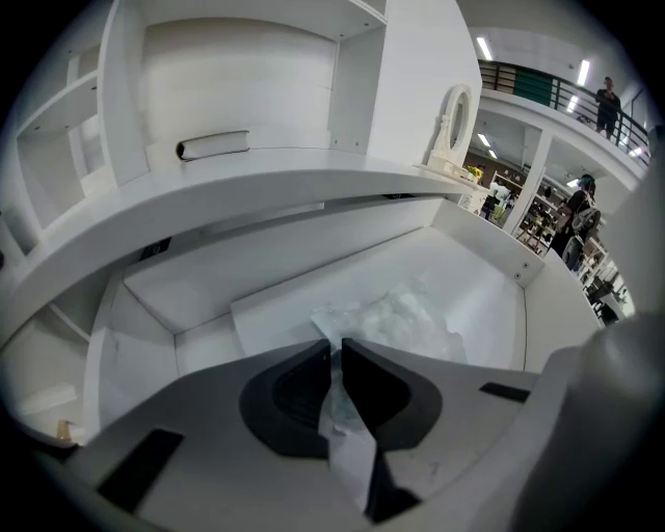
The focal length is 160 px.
Depth reading at point (331, 303) (m)?
=> 0.147
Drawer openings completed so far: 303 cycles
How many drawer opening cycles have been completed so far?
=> 303 cycles.
Estimate how far from the lens the drawer floor at (474, 260) is. Use m.
=> 0.255
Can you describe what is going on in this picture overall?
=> A gripper is reaching into an open white drawer that holds some crumpled translucent plastic. Above it is a white piece of furniture with shelves. In the background there is a bright indoor space with people, including one standing on an upper level behind a railing.
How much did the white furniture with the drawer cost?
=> Can't tell from the photo.
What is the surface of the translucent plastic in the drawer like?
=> It looks crumpled and wrinkled.
